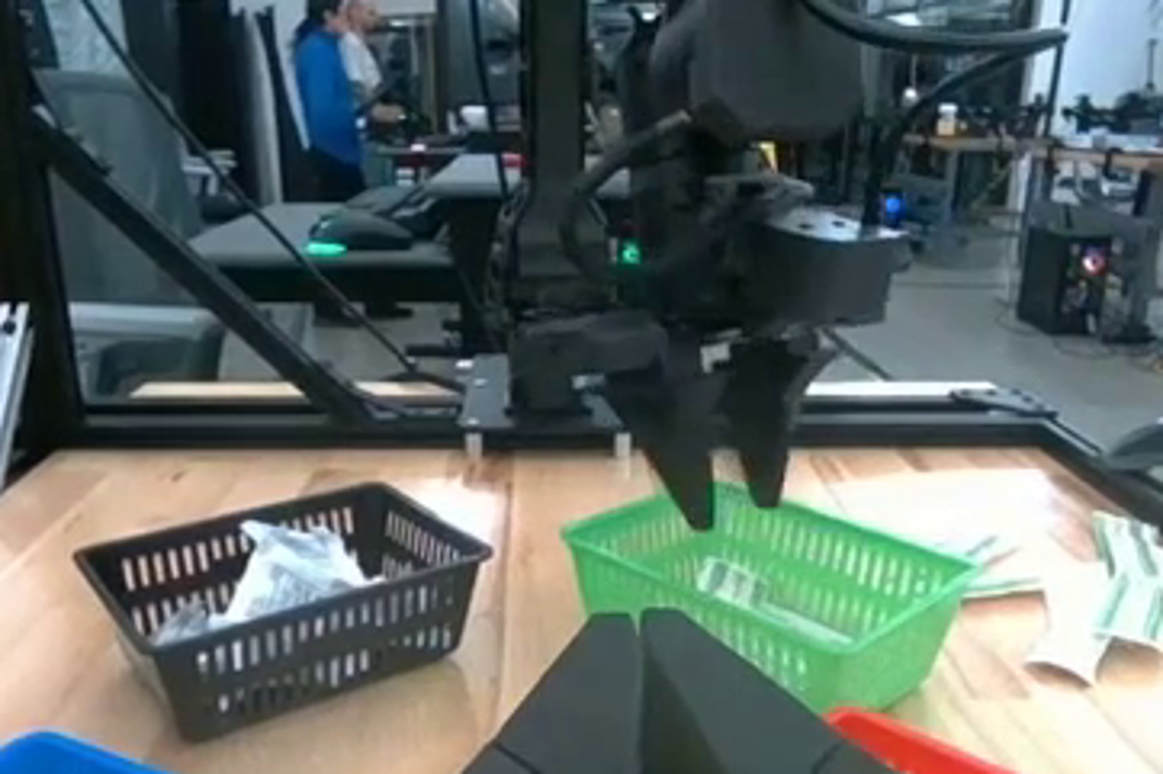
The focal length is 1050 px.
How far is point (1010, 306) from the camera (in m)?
4.504
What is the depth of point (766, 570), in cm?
52.1
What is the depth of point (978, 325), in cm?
422.2
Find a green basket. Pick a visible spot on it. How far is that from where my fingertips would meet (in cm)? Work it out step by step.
Where the fingertips would meet: pixel (651, 651), depth ≈ 10.9 cm
Green basket: pixel (878, 586), depth ≈ 47.7 cm
Ahead = object depth − fingertip depth = 47.7 − 10.9 = 36.8 cm
Right of the fingertips ≈ 14.0 cm
Down from the fingertips ≈ 3.3 cm
Total distance = √(ahead² + right² + down²) = √(36.8² + 14.0² + 3.3²) = 39.5 cm
